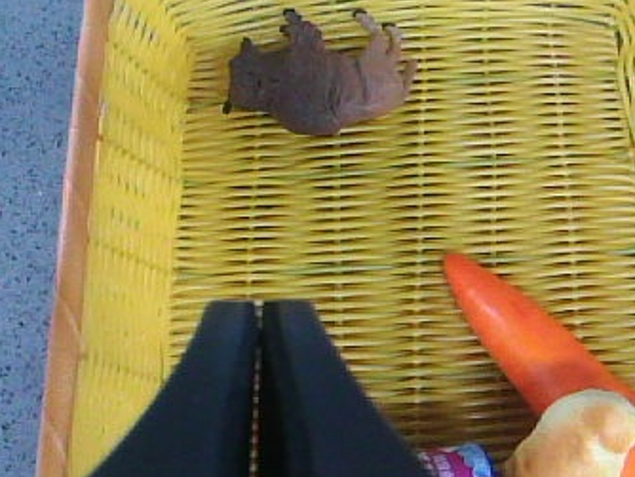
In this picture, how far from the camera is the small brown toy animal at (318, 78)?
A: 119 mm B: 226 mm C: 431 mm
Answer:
C
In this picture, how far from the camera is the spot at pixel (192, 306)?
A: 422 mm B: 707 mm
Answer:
A
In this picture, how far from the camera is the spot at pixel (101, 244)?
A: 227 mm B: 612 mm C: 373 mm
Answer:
C
